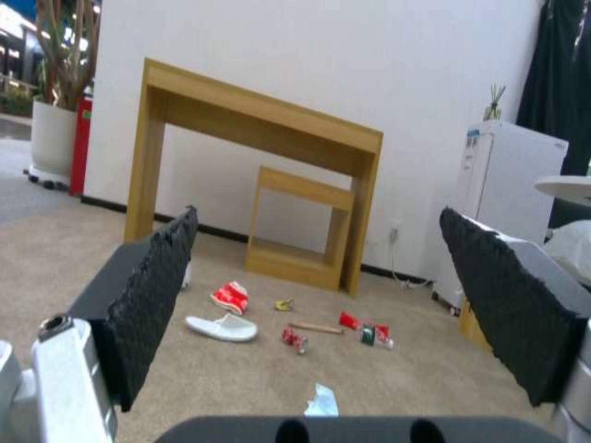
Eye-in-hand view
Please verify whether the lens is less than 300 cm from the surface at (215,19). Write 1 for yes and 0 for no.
1
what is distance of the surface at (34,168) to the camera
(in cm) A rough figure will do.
220
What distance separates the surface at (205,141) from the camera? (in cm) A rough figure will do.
220
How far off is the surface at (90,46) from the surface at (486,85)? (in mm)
3160
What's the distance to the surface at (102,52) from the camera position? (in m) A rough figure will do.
2.02
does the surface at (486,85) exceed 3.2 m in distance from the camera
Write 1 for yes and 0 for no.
0
